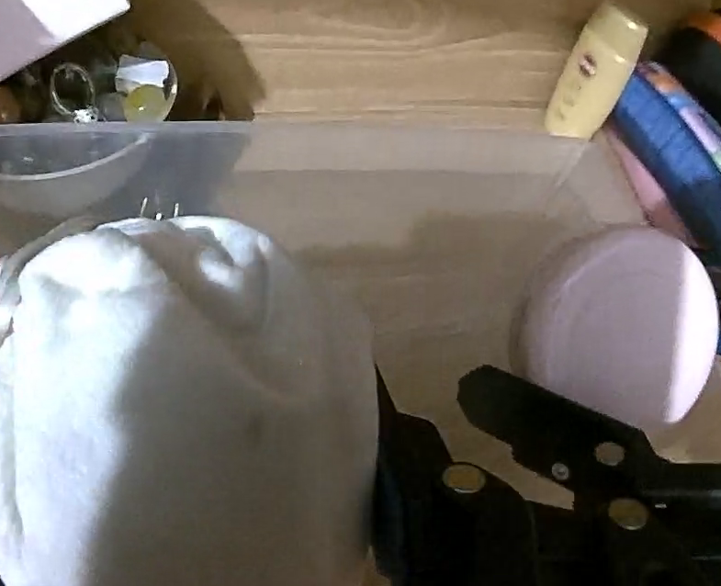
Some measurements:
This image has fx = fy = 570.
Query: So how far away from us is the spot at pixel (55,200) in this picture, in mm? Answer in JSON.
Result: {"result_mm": 181}
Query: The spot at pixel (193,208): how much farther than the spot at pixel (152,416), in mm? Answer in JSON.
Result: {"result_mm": 134}
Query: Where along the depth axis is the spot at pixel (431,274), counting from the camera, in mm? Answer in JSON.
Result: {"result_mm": 260}
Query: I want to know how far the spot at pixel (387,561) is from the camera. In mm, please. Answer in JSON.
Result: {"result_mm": 84}
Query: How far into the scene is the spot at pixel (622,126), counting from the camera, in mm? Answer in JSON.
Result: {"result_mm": 339}
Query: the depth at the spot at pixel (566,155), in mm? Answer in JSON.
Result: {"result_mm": 231}
